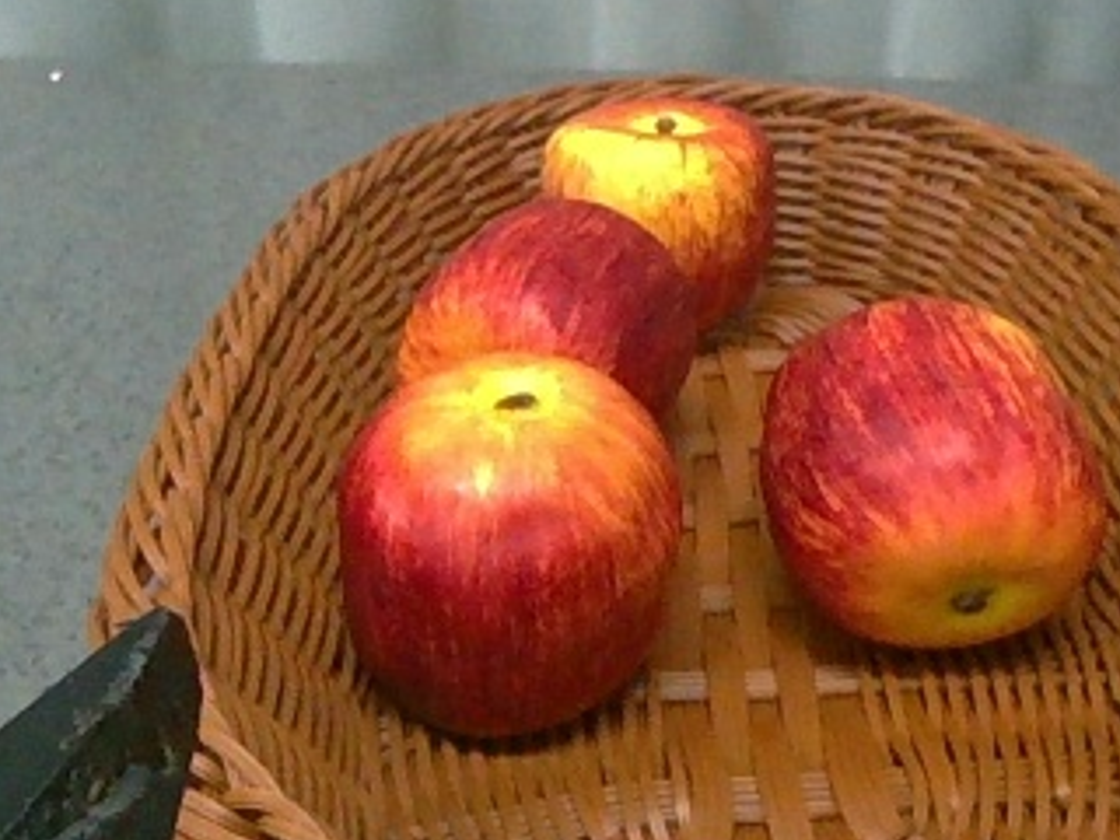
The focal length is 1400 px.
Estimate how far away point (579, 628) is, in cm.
25.6
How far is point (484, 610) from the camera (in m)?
0.251
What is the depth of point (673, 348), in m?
0.339
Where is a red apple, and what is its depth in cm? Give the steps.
Position in the image: (932, 491)
Endpoints: (870, 305), (982, 641)
Apparent span = sqrt((982 - 870)^2 + (641 - 305)^2) = 354 px
Actual span: about 7.3 cm
Depth = focal length * actual span / apparent span = 1400 * 7.3 / 354 = 28.9 cm
